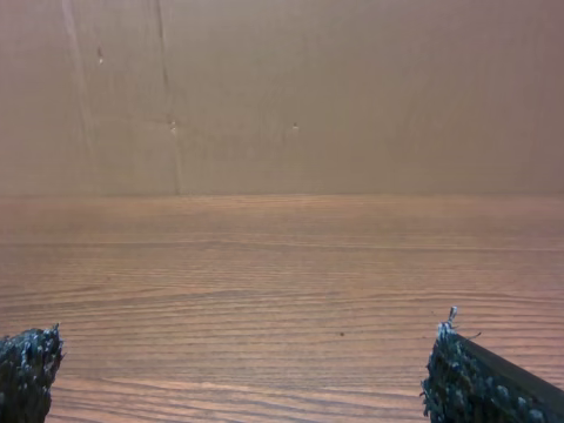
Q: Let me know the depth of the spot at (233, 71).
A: About 55.7 cm
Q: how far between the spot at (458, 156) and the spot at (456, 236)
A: About 16.4 cm
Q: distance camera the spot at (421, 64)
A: About 55.5 cm
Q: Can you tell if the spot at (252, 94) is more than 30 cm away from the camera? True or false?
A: True
